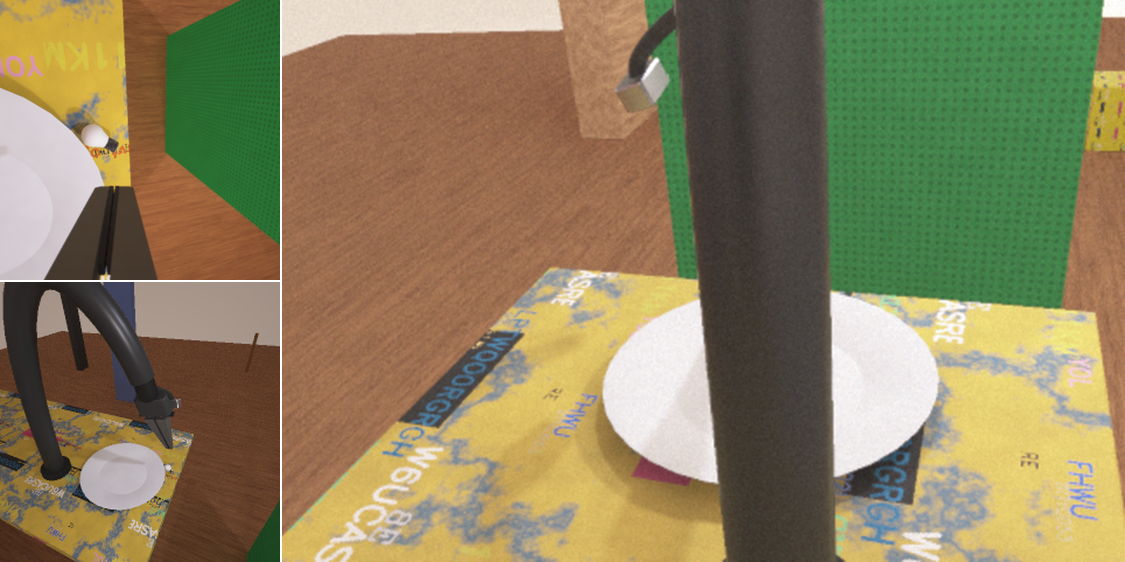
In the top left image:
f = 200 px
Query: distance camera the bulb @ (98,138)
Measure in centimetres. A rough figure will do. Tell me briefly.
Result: Looks like 18 cm.
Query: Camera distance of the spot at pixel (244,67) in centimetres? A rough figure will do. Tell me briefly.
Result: 50 cm, roughly.
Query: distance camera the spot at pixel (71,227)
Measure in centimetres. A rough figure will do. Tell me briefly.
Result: 20 cm or so.
